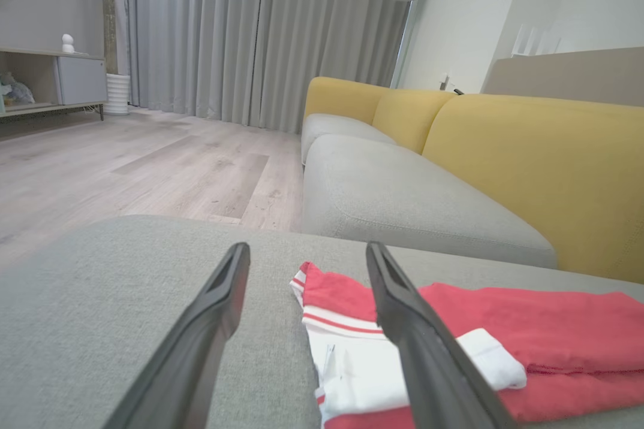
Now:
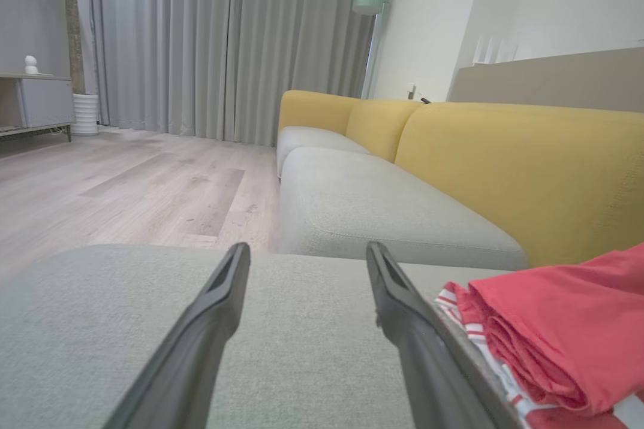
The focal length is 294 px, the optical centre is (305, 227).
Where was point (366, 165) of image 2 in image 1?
[393, 155]
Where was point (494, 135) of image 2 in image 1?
[531, 130]
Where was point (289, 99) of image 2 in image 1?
[317, 86]
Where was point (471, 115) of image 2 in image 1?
[506, 108]
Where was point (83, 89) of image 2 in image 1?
[115, 69]
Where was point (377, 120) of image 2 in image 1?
[406, 110]
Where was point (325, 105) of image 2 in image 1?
[352, 93]
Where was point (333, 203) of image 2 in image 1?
[360, 190]
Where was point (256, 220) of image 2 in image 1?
[279, 205]
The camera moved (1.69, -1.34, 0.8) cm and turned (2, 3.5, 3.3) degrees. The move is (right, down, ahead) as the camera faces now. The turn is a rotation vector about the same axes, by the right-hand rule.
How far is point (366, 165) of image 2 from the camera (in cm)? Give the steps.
Match in image 1: (393, 155)
Lens distortion: small
Without the rotation = (393, 155) rotated by (-2, -3.5, -3.3) degrees = (369, 163)
Shift in x = 369 - 366 = 3 px, too small to triangulate
Estimated depth ≈ 116.3 cm
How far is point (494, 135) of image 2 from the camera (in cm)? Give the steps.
Match in image 1: (531, 130)
Lens distortion: too large to triangulate
Estimated depth ≈ 91.0 cm
